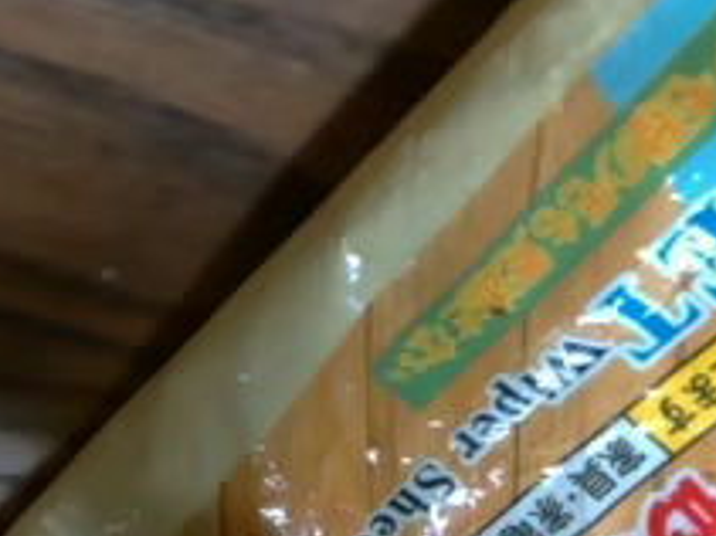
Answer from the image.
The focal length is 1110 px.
<question>What's the z-distance of the surface at 388,368 from the camera, in cm?</question>
<answer>8.9 cm, roughly.</answer>
<question>Would you say the surface at 205,483 lies more than 13 cm from where the camera is? Yes or no?</question>
<answer>No</answer>
<question>What's the camera depth reading for the surface at 117,212, in cm?</question>
<answer>The camera is 8.4 cm from the surface at 117,212.</answer>
<question>Roughly how far is the surface at 117,212 from the surface at 205,483 in the actual scene, in cm?</question>
<answer>Best guess: 2.3 cm.</answer>
<question>Any idea how far the surface at 453,89 is from the surface at 293,357, in cm?</question>
<answer>It comes to 2.4 cm.</answer>
<question>Tell me the distance from the viewpoint to the surface at 25,313. In cm, please.</question>
<answer>Estimated at 8.6 cm.</answer>
<question>How far back from the lens is the surface at 144,184, in cm?</question>
<answer>Approximately 8.4 cm.</answer>
